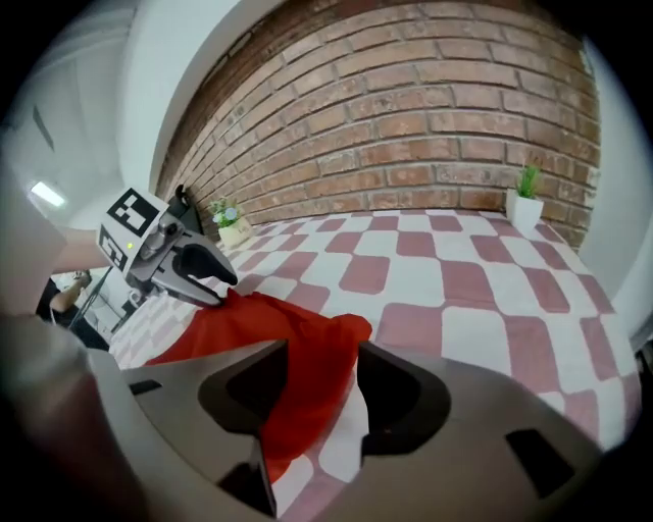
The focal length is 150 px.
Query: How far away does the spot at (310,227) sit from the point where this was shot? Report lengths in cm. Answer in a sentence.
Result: Measured from the camera, the spot at (310,227) is 44.0cm away.
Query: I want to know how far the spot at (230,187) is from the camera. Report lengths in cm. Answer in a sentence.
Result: The spot at (230,187) lies at roughly 60.7cm from the camera.
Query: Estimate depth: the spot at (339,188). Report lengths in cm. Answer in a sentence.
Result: The camera is separated from the spot at (339,188) by 41.8cm.
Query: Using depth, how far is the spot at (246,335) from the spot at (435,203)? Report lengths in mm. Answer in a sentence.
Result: The actual distance between the spot at (246,335) and the spot at (435,203) is close to 463mm.
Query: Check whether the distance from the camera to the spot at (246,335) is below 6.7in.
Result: yes
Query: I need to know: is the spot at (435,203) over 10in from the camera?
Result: yes
